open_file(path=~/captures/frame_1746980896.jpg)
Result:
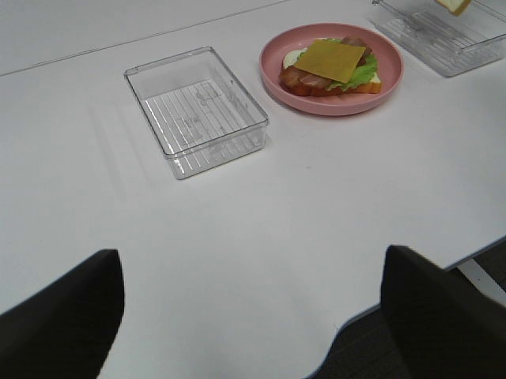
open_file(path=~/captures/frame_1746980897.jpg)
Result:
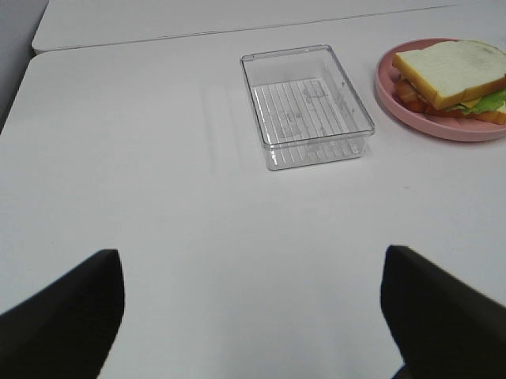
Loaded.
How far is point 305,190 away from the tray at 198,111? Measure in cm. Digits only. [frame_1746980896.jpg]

20.3

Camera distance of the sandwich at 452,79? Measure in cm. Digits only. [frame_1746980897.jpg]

48.7

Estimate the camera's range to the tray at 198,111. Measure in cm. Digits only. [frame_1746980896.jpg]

55.7

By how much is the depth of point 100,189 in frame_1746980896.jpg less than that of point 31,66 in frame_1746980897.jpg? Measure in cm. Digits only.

18.5

